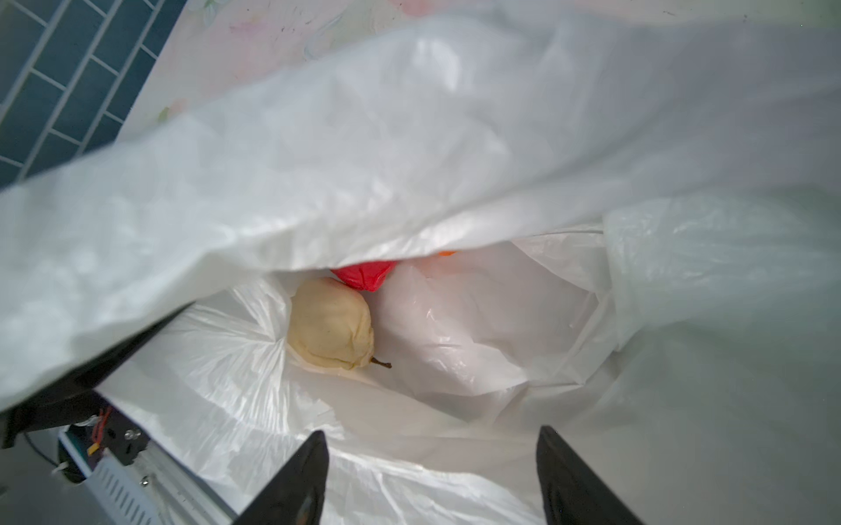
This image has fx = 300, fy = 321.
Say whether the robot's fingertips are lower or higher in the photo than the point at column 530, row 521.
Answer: Higher.
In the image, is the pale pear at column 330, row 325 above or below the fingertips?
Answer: Above.
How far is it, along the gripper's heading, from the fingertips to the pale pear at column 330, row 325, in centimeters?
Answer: Around 12.6 centimeters.
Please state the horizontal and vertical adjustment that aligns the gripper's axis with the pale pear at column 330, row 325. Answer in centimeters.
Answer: Left by 7.3 centimeters / down by 4.9 centimeters.
